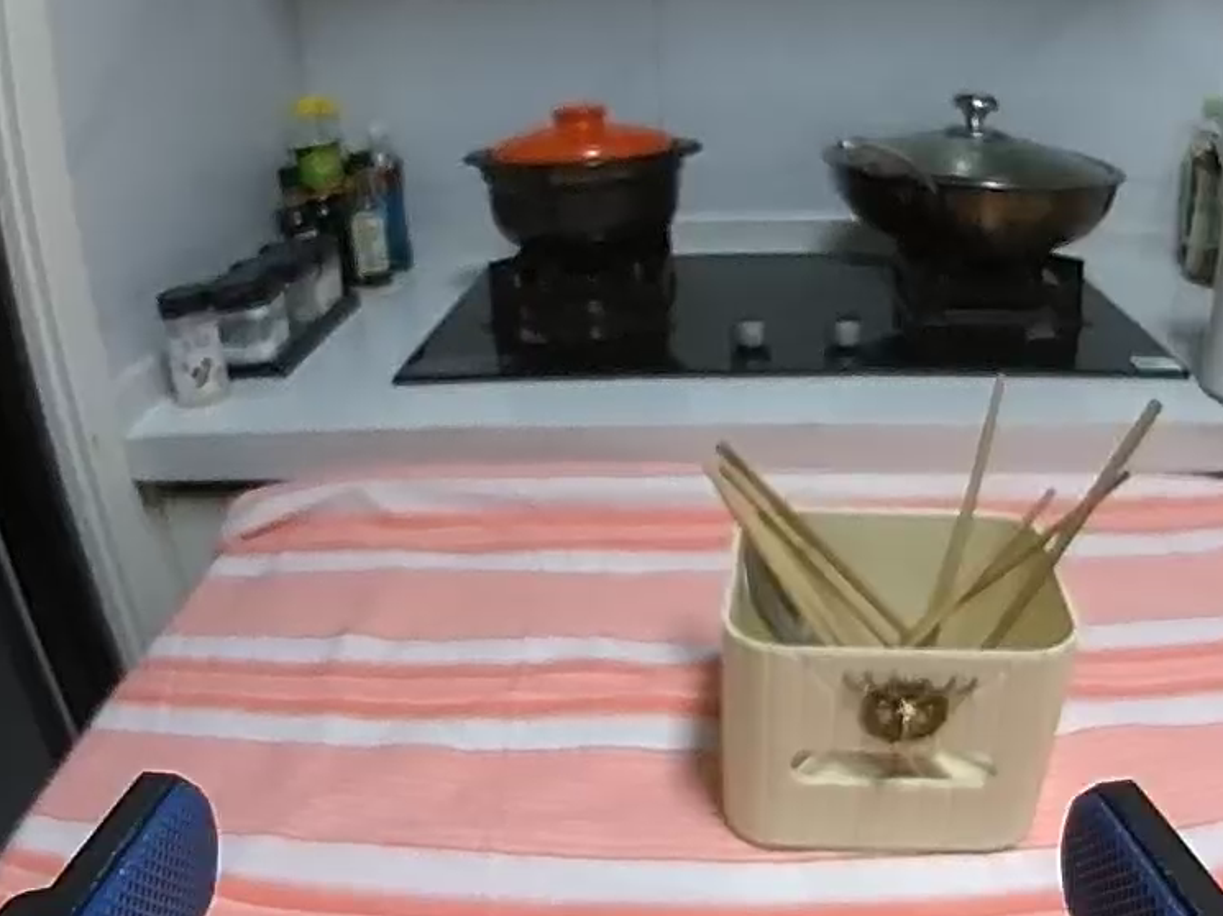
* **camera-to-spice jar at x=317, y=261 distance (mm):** 1094
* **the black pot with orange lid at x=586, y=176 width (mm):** 204
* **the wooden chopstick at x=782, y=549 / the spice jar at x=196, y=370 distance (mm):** 637
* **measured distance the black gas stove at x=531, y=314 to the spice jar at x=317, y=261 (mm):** 277
